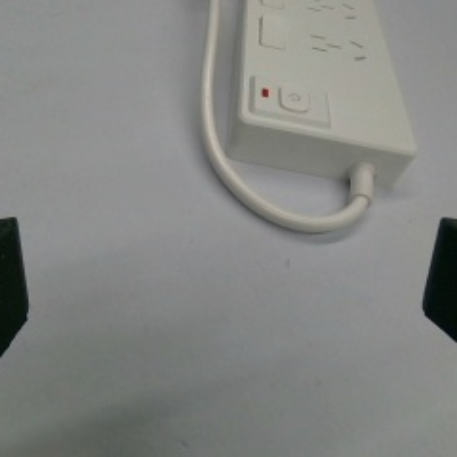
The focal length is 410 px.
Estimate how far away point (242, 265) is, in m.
0.17
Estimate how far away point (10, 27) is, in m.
0.23
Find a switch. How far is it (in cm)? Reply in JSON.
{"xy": [273, 23], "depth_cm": 23.2}
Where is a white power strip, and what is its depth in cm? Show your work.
Location: (320, 119)
Edge pixels: (202, 116), (406, 116)
Apparent size = 406 - 202 = 204 px
True size ≈ 10.1 cm
Depth = focal length × true size / apparent size = 410 × 10.1 / 204 = 20.3 cm
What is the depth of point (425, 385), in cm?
15.1
